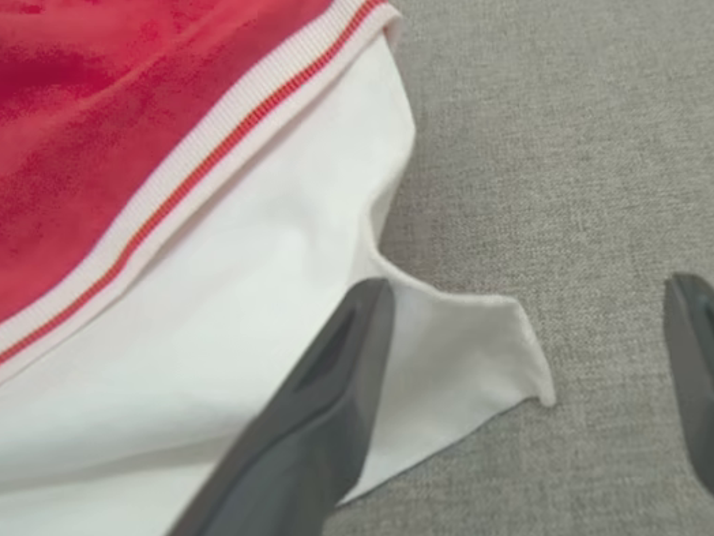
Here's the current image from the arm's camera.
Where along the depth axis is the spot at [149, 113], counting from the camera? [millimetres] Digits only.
150
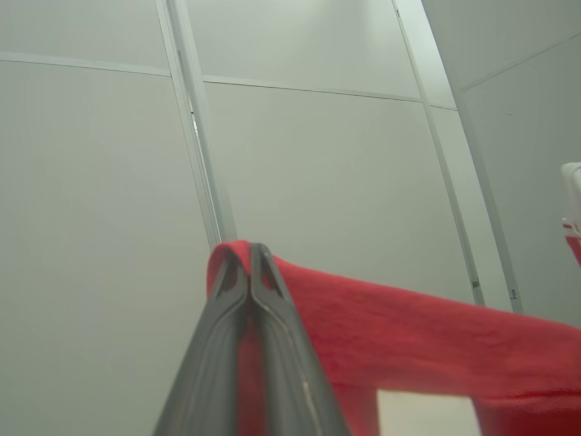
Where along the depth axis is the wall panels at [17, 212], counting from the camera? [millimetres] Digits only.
424
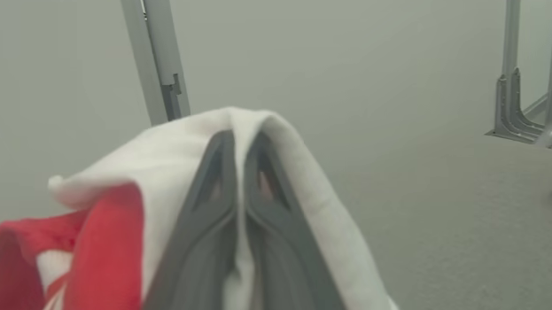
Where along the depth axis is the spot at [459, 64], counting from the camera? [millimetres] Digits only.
1102
